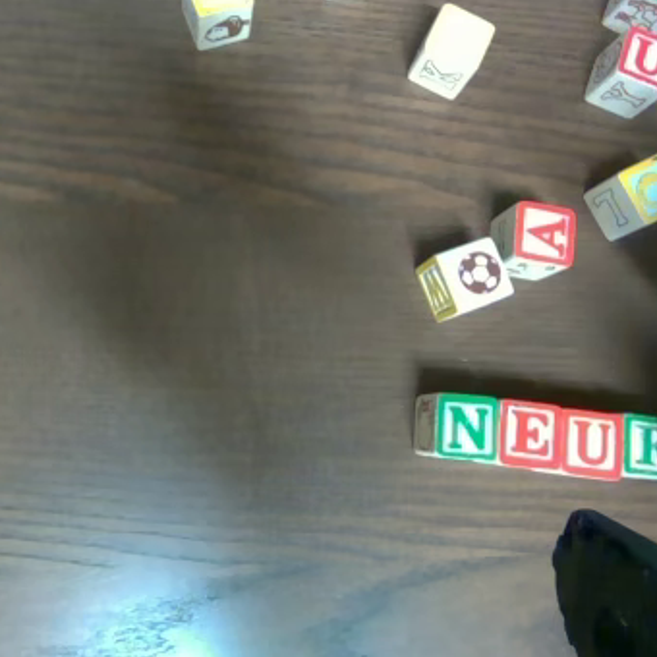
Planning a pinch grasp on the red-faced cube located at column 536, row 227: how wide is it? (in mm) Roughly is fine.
37 millimeters.
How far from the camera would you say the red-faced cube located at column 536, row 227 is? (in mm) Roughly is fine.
306 millimeters.
